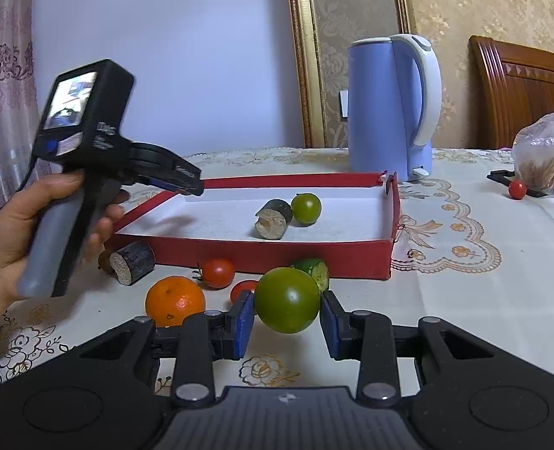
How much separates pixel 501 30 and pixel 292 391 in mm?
1360

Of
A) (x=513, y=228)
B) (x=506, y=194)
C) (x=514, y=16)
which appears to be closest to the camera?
(x=513, y=228)

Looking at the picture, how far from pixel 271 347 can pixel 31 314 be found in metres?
0.25

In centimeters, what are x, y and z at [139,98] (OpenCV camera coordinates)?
(-55.1, -49.8, 111.3)

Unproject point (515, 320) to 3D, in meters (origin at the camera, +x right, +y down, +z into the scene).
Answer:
(0.165, 0.067, 0.168)

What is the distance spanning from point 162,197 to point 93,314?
23.7 cm

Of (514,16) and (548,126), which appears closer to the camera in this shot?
(548,126)

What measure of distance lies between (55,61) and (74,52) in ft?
0.43

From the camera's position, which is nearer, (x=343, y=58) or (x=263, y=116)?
(x=343, y=58)

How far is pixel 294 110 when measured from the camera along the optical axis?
107.8cm

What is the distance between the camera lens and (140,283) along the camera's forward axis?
0.28 m

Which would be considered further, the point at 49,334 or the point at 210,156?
the point at 210,156

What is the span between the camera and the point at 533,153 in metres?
0.32

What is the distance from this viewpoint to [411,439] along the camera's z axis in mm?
42

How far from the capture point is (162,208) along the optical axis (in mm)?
444

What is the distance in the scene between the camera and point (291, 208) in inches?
13.87

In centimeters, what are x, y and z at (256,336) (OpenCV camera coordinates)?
(-1.4, 7.4, 20.4)

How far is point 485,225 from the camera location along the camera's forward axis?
29.9 cm

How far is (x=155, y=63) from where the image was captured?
1.05m

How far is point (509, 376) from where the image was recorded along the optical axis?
51 millimetres

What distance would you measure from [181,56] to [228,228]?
969 millimetres

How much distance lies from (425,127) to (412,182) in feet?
0.31

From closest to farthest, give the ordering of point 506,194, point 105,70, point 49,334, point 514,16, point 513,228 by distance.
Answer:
1. point 105,70
2. point 49,334
3. point 513,228
4. point 506,194
5. point 514,16
